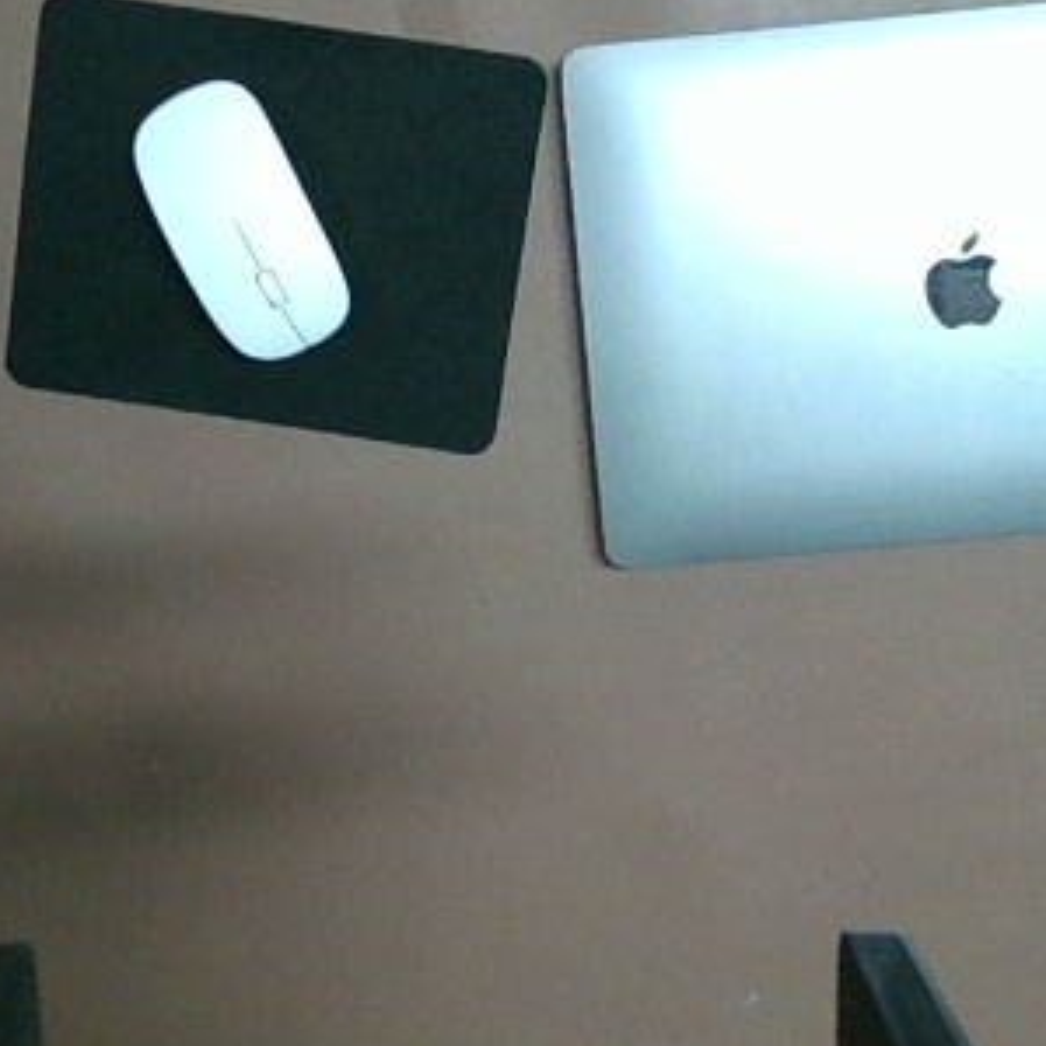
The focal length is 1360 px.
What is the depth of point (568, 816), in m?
0.583
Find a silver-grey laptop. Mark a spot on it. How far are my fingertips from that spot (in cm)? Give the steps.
Where the fingertips would meet: pixel (447, 968), depth ≈ 16.4 cm
Silver-grey laptop: pixel (967, 274), depth ≈ 54.3 cm
Forward = object depth − fingertip depth = 54.3 − 16.4 = 37.9 cm
Right of the fingertips ≈ 18.5 cm
Down from the fingertips ≈ -13.5 cm
Total distance = √(forward² + right² + down²) = √(37.9² + 18.5² + (-13.5)²) = 44.3 cm
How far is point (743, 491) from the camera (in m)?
0.558
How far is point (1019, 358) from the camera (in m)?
0.548
